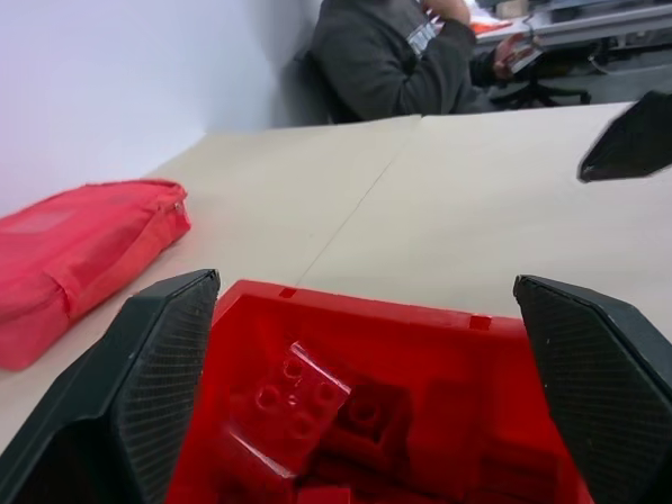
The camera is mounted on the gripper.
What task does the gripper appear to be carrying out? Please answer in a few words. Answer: Picking up a toy brick
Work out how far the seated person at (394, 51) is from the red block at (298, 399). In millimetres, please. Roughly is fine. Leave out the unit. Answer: 835
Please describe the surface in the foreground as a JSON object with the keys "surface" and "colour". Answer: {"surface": "tabletop", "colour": "cream"}
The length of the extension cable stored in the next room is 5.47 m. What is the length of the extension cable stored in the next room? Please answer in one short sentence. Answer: The extension cable is 5.47 m long.
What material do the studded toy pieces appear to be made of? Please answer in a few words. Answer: Glossy, hard plastic
